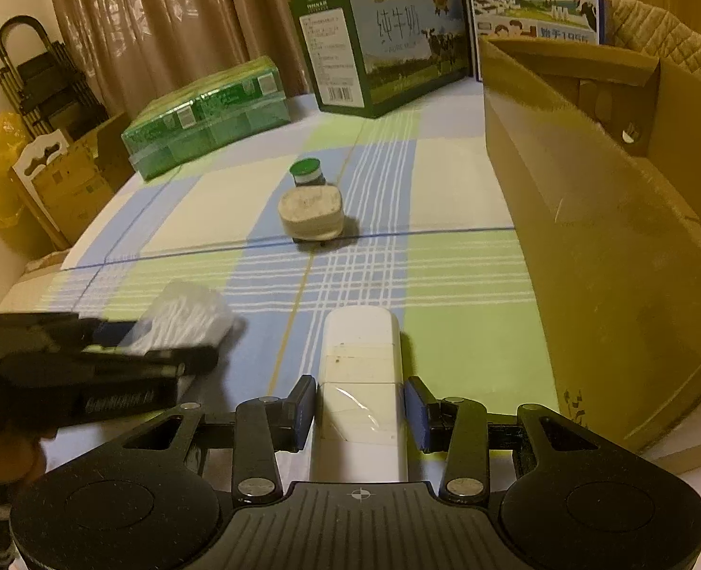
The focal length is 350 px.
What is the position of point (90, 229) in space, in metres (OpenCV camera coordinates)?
(-0.412, -0.091, 0.452)

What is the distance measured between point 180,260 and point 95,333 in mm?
143

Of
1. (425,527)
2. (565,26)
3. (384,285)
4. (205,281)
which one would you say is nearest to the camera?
(425,527)

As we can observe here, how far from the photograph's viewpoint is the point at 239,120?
0.49 meters

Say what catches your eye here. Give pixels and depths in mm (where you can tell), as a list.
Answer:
- white rectangular case (361,378): 142 mm
- small green-capped container (306,170): 320 mm
- milk carton case (379,47): 406 mm
- green shrink-wrapped pack (208,117): 470 mm
- blue printed box (536,3)
- open cardboard box (598,198): 98 mm

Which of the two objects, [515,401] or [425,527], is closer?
[425,527]

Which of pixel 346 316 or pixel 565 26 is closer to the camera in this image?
pixel 346 316

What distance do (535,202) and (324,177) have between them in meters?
0.21

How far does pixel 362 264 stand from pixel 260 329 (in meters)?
0.09

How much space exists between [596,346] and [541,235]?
90 mm

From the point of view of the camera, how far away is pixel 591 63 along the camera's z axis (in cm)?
23.7

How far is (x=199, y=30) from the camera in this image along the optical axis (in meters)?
1.15

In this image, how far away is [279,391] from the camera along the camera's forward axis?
0.20m

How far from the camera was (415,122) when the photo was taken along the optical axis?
430mm

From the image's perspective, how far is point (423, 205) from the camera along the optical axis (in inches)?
11.76

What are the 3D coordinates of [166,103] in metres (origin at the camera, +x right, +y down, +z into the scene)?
(-0.320, -0.317, 0.502)

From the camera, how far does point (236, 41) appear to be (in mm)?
1184

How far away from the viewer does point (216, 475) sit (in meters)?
0.15
